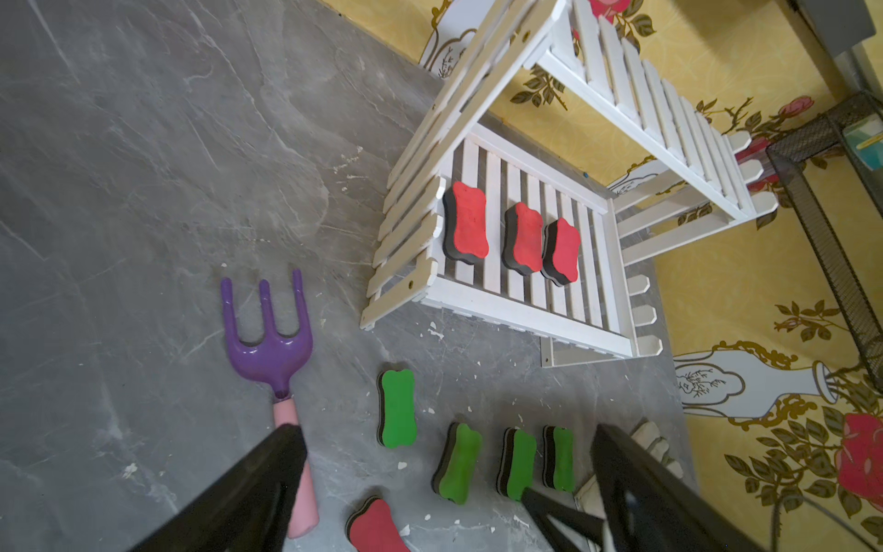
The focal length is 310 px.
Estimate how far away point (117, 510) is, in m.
0.223
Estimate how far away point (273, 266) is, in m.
0.327
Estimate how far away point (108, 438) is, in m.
0.232
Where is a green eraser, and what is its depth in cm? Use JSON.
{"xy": [452, 478], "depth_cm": 33.1}
